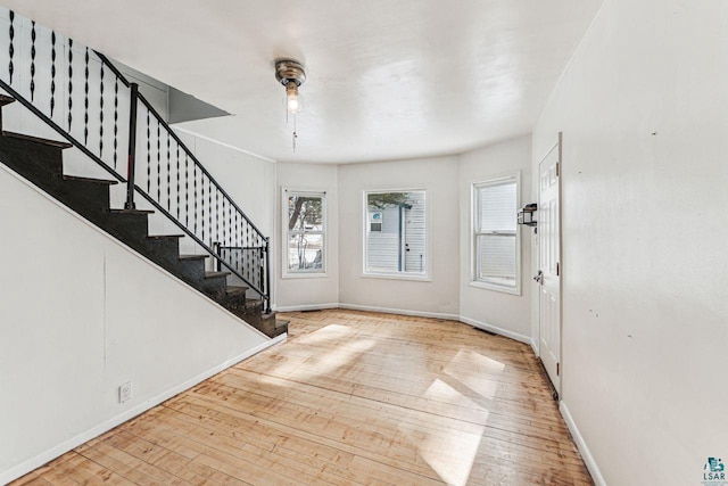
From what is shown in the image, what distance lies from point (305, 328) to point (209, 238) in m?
1.82

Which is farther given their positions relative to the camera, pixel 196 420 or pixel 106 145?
pixel 106 145

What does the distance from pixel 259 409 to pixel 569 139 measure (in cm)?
307

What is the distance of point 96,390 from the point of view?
7.00 ft

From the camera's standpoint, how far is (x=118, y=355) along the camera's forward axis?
7.43ft

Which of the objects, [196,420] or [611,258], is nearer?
[611,258]

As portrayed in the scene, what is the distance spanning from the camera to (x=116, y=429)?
2.22m

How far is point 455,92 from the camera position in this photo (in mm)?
2703

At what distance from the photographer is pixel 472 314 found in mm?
4652

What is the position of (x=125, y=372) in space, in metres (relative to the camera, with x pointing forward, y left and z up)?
(2.32, 1.76, -0.96)

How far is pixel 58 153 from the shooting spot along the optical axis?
1.95m

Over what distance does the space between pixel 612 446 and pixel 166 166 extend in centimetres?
473

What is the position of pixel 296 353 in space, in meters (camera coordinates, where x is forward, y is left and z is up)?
(3.65, 0.79, -1.28)

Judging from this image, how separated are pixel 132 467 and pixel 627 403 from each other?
2.65 meters

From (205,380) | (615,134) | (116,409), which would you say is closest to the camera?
(615,134)

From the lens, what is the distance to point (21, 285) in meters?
1.78

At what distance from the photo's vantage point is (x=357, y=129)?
3676mm

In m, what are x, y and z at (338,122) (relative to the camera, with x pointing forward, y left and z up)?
(3.46, 0.28, 1.33)

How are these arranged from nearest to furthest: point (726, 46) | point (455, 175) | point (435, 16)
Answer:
1. point (726, 46)
2. point (435, 16)
3. point (455, 175)

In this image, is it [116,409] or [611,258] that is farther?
[116,409]

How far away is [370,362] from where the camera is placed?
134 inches

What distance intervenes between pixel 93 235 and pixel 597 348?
126 inches

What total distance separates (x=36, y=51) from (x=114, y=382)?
2.83 m
